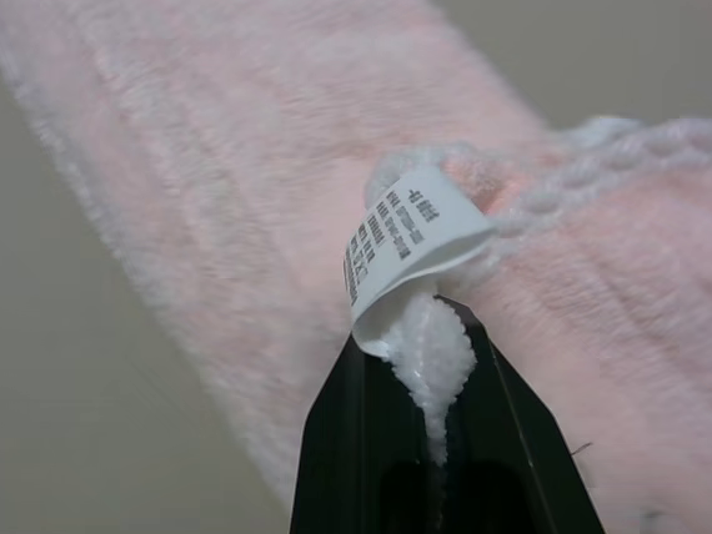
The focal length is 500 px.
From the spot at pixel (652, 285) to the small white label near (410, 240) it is 5.6 centimeters.
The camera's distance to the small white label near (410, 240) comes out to 7.3 centimeters.
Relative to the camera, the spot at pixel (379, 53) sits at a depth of 14.3 centimeters.
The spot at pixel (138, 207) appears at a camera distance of 11.2 centimeters.
